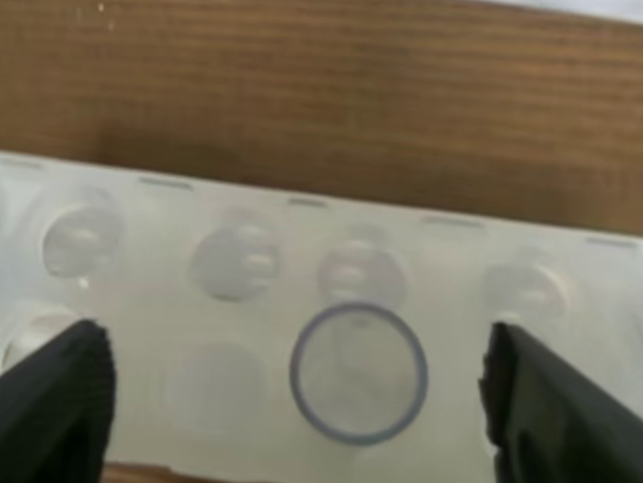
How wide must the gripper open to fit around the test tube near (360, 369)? 2.6 centimetres
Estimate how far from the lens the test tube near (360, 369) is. 11.6 centimetres
